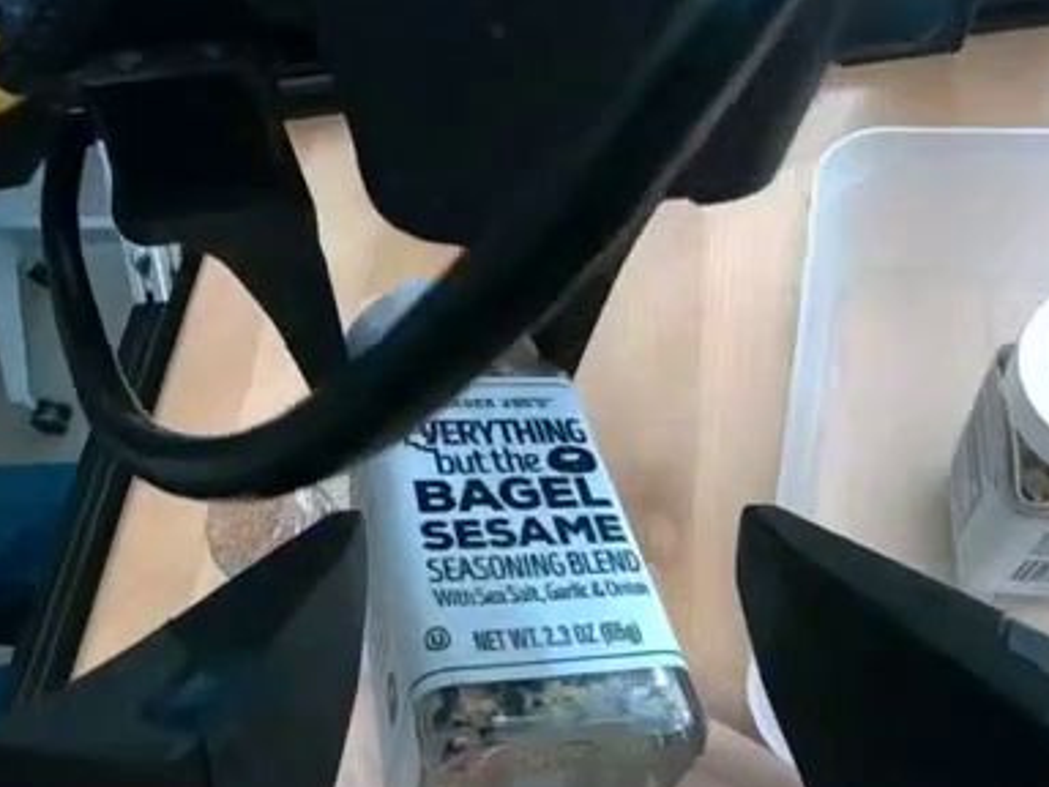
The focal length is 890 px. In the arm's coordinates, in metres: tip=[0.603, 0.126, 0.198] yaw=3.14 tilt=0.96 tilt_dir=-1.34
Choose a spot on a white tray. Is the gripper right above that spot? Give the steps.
White tray: at (880, 266)
Spot straight below the gripper: (598, 617)
Offset right in the picture ≈ 0.085 m
Offset up in the picture ≈ 0.165 m
Picture right, in the arm's axes = (cos(yaw), sin(yaw)) = (cos(3.14), sin(3.14)) = (-1.000, 0.002)
Picture up, in the arm's axes = (-sin(yaw), cos(yaw)) = (-0.002, -1.000)
Move = offset right * picture right + offset up * picture up = 0.085 * (-1.000, 0.002) + 0.165 * (-0.002, -1.000) = (-0.085, -0.165) m
New position = tip + move = (0.603, 0.126) + (-0.085, -0.165) = (0.518, -0.039) m
Length of the move = sqrt((-0.085)^2 + (-0.165)^2) = 0.186 m
Lined up (within 0.02 m)? 0.186 >= 0.02, so no
